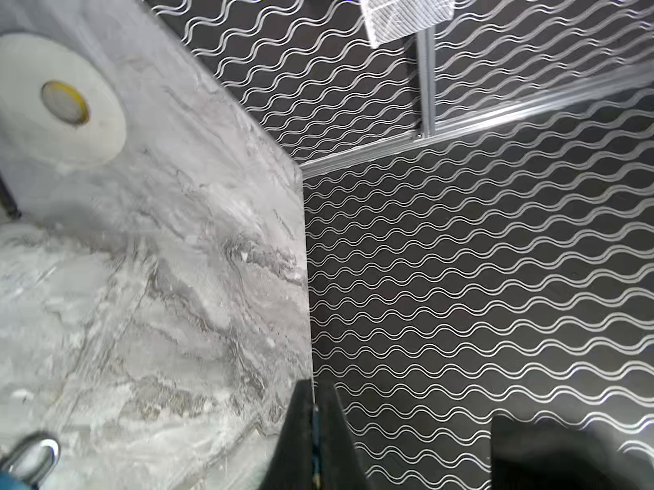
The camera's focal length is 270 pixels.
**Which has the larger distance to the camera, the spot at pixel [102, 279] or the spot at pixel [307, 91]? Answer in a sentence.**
Checking the spot at pixel [102, 279] against the spot at pixel [307, 91], the farther from the camera turns out to be the spot at pixel [307, 91].

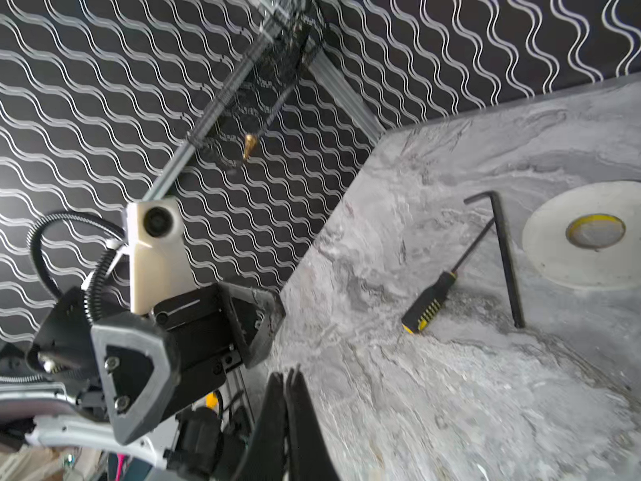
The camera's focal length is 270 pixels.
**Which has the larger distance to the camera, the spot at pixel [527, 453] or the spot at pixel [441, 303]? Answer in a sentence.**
Checking the spot at pixel [527, 453] against the spot at pixel [441, 303], the farther from the camera turns out to be the spot at pixel [441, 303].

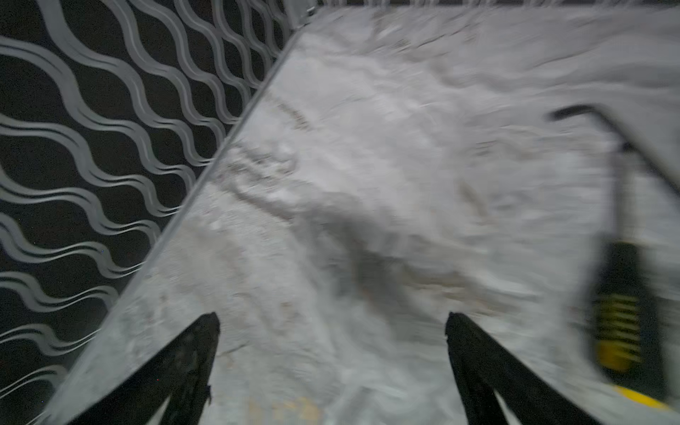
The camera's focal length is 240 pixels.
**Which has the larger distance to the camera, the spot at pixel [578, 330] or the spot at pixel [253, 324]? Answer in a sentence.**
Checking the spot at pixel [578, 330] against the spot at pixel [253, 324], the farther from the camera turns out to be the spot at pixel [253, 324].

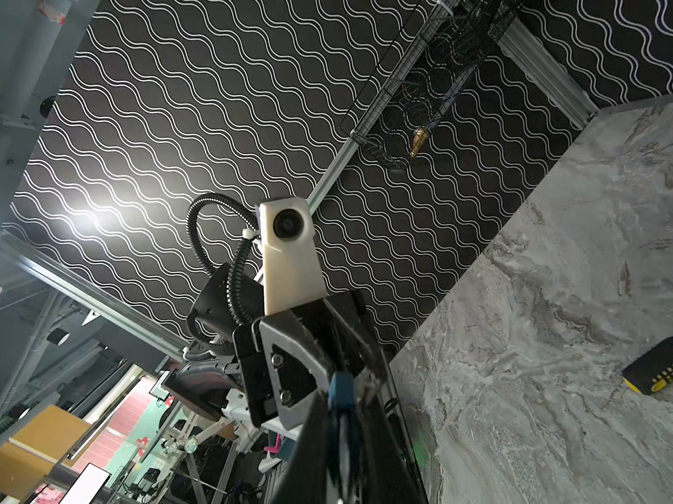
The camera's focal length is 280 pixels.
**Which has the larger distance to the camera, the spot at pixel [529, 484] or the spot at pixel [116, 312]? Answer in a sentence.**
Checking the spot at pixel [529, 484] against the spot at pixel [116, 312], the farther from the camera turns out to be the spot at pixel [116, 312].

